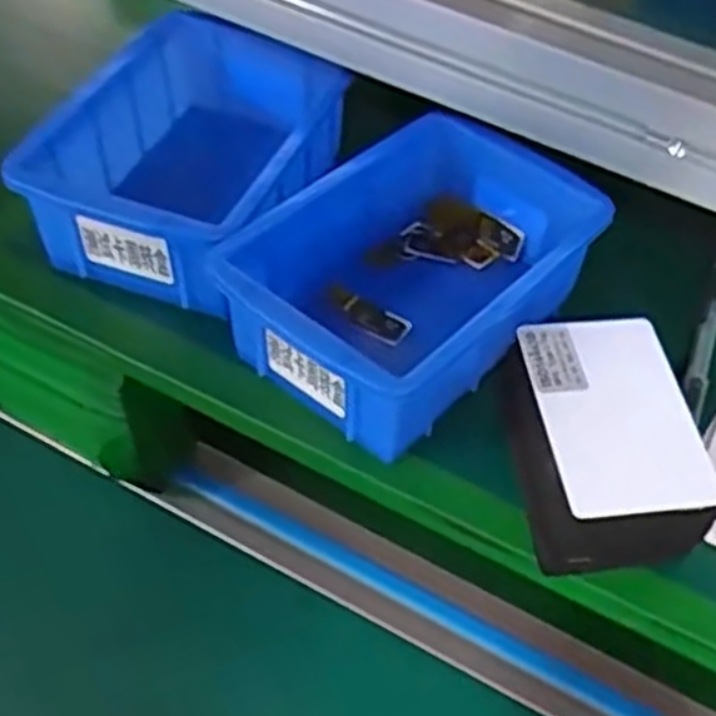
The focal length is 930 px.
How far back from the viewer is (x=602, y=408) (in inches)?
12.58

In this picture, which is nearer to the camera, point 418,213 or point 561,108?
point 561,108

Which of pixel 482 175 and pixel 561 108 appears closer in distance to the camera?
pixel 561 108

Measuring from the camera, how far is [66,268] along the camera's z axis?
0.409 metres

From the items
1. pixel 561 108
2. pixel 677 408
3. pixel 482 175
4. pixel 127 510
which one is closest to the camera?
pixel 677 408

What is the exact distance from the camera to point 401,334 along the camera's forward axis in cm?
39.2

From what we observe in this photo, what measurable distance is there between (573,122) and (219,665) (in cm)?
27.9

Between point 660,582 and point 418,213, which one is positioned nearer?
point 660,582

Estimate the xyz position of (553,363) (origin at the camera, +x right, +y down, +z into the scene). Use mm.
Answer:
(72, 2, 335)

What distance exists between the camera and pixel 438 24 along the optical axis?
0.364 metres

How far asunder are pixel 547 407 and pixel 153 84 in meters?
0.253

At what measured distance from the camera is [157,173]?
18.34 inches

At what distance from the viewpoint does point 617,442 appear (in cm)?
30.8

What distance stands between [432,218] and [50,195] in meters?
0.161

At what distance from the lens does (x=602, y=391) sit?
32.6cm

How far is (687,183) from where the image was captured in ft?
1.125

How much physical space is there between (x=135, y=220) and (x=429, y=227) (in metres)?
0.133

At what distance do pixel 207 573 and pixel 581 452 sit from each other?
0.682 feet

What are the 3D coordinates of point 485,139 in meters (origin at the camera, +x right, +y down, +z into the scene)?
(0.055, -0.093, 0.393)

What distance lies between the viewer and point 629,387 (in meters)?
0.325

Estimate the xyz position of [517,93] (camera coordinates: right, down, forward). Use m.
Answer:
(0.063, -0.105, 0.363)

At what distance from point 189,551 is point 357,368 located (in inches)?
6.88

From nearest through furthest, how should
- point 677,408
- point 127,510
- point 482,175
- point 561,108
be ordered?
point 677,408 < point 561,108 < point 482,175 < point 127,510
